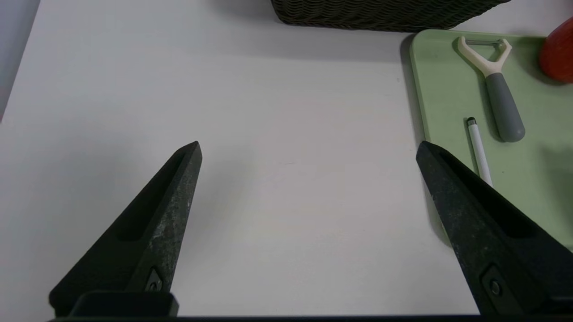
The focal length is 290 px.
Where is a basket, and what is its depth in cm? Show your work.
Position in the image: (410, 16)
Endpoints: (278, 16), (474, 16)
Apparent span = 474 - 278 = 196 px
Actual span: about 22.9 cm
Depth = focal length * actual span / apparent span = 290 * 22.9 / 196 = 33.9 cm
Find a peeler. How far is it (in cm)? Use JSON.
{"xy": [504, 108], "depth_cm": 32.3}
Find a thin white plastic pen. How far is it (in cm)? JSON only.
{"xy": [472, 124], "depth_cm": 32.3}
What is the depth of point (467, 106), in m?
0.34
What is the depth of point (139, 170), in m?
0.28
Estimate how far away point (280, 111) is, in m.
0.31
